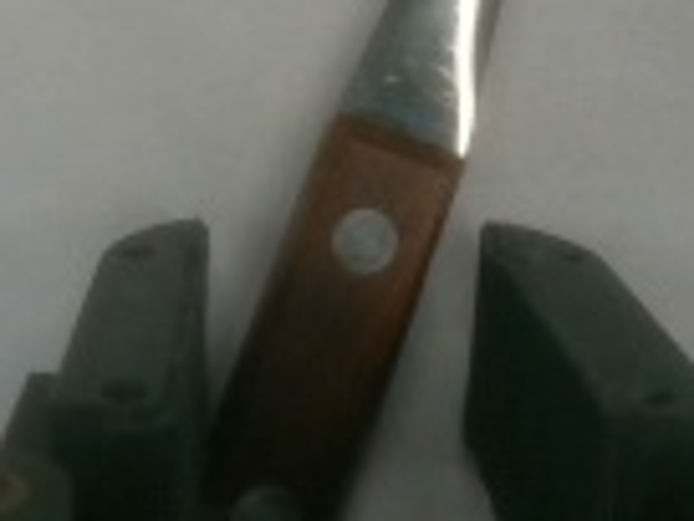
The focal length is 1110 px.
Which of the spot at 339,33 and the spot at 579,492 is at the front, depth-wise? The spot at 579,492
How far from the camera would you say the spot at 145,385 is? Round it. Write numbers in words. Three inches
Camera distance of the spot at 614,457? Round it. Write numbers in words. Three inches
